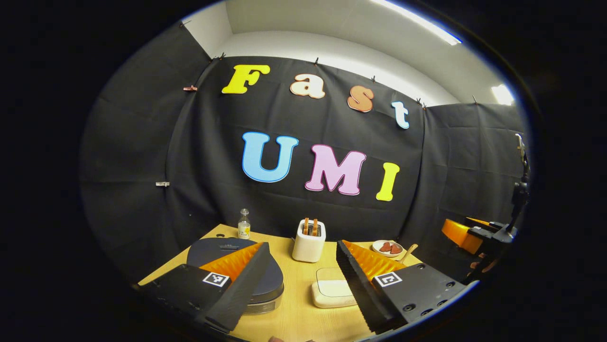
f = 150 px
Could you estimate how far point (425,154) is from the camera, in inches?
35.8 inches
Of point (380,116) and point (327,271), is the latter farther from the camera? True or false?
false
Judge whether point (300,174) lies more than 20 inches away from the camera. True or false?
true
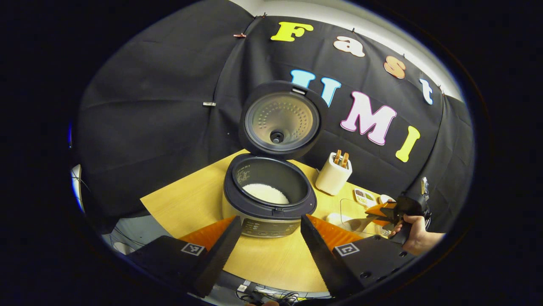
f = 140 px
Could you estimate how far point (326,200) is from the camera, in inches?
21.4 inches
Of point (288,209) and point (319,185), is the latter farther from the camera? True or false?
true
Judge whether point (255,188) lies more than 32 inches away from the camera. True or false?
false
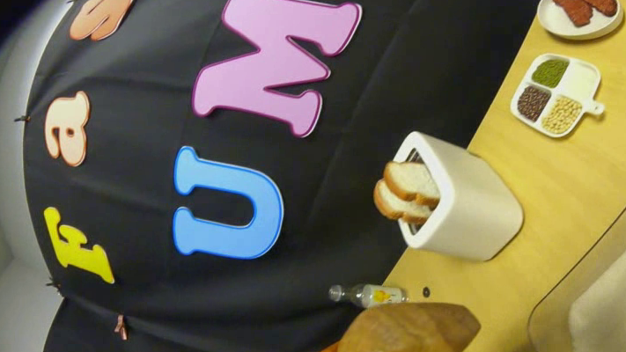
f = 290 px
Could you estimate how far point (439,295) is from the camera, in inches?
19.5 inches
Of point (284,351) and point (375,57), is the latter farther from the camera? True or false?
false
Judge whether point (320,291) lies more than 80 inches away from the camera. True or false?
false
